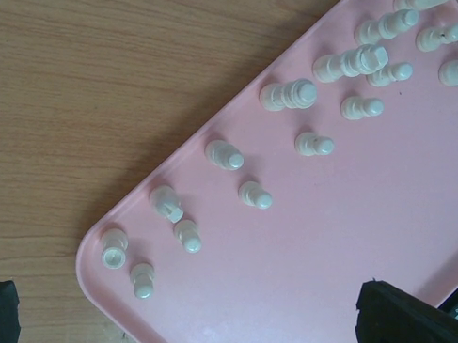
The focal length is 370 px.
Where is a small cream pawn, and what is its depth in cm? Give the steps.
Pixel: (356, 108)
Opposite edges: (340, 108), (383, 108)
Size in pixels = 383 - 340 = 43 px
True size ≈ 2.7 cm
Depth = focal length * true size / size in pixels = 370 * 2.7 / 43 = 23.2 cm
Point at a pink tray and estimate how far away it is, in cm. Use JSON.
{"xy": [250, 315], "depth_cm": 25.9}
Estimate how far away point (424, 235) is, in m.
0.276
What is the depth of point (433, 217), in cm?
27.5
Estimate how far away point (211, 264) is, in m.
0.248
